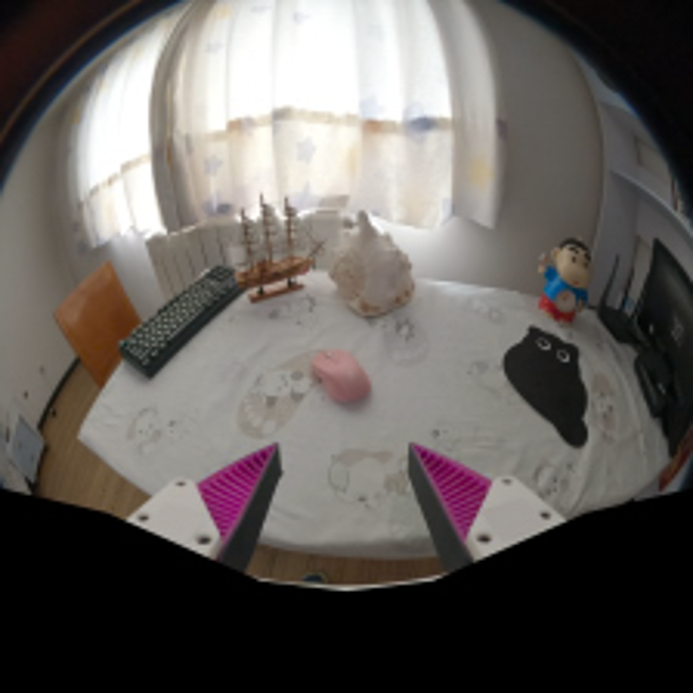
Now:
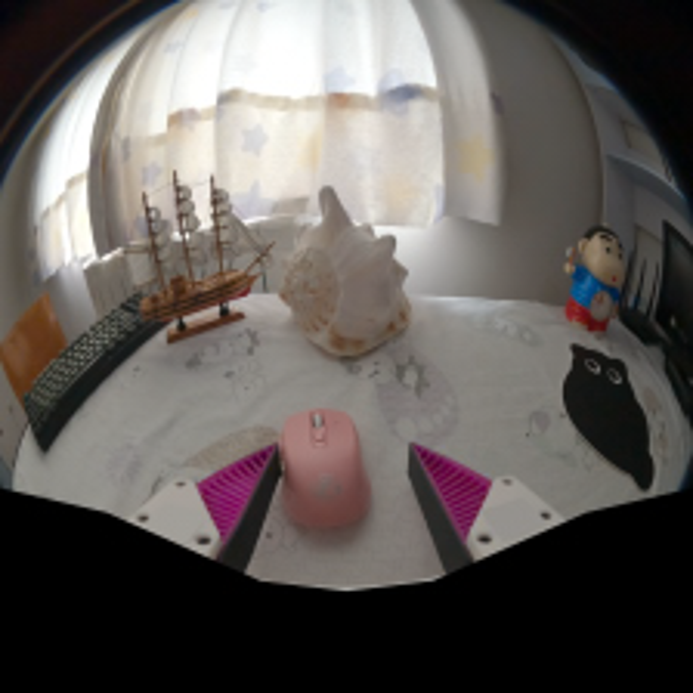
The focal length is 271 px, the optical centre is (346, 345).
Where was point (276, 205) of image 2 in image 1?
[323, 200]
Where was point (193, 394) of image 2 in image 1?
[277, 333]
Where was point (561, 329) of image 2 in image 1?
[526, 314]
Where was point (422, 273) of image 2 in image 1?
[429, 262]
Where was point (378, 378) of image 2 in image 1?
[385, 329]
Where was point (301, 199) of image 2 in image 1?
[343, 197]
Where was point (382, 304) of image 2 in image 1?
[391, 287]
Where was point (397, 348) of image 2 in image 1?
[399, 313]
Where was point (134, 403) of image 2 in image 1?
[235, 339]
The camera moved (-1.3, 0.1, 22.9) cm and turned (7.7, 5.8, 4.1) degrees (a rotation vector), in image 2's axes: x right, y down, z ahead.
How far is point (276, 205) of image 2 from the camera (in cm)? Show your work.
Match in image 1: (323, 200)
Lens distortion: too large to triangulate
Estimated depth ~ 58.8 cm
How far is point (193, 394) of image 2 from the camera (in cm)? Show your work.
Match in image 1: (277, 333)
Lens distortion: too large to triangulate
Estimated depth ~ 26.5 cm
